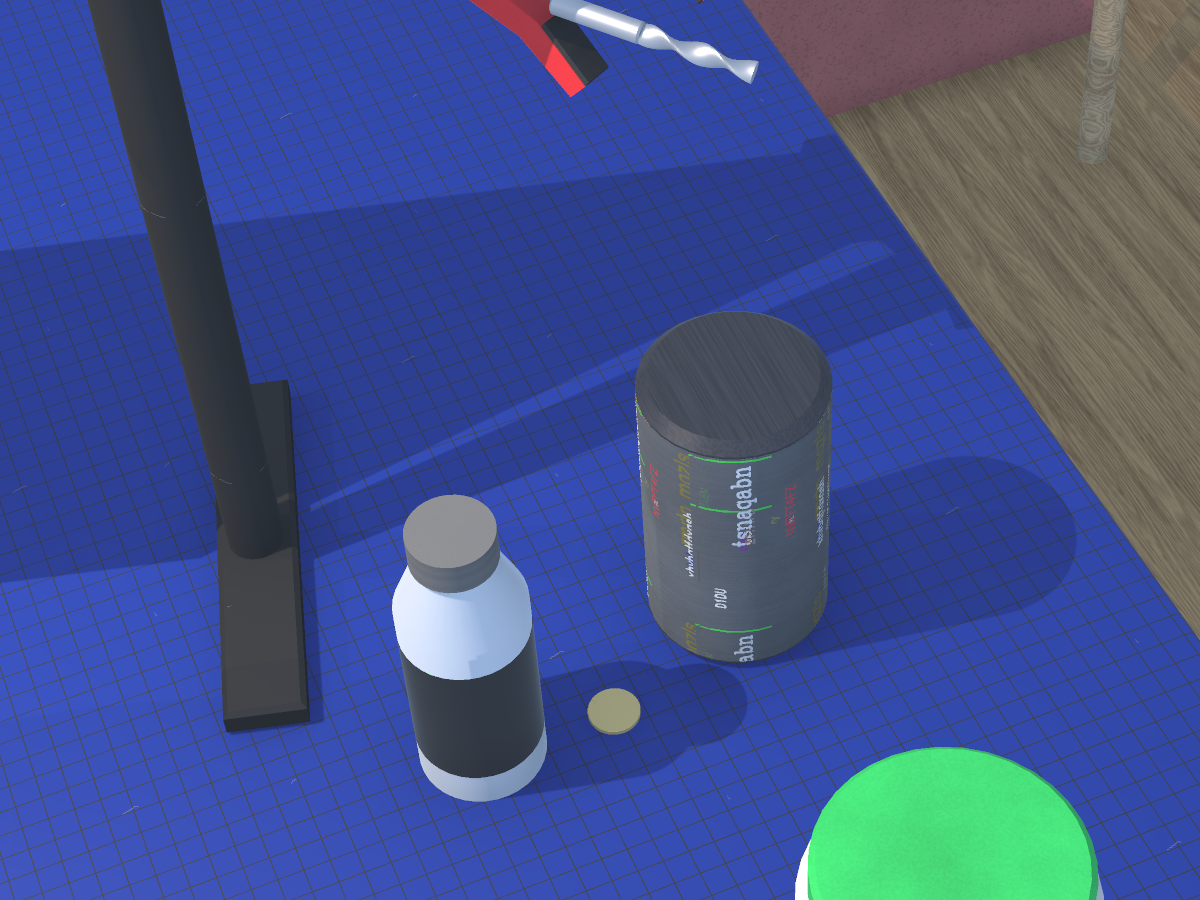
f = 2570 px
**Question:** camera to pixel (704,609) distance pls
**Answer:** Looks like 90.3 centimetres.

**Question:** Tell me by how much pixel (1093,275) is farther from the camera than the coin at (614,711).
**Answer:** Pixel (1093,275) sits 132.5 centimetres further back.

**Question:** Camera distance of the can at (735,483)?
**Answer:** About 84.7 centimetres.

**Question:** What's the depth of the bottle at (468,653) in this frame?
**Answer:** Close to 83.1 centimetres.

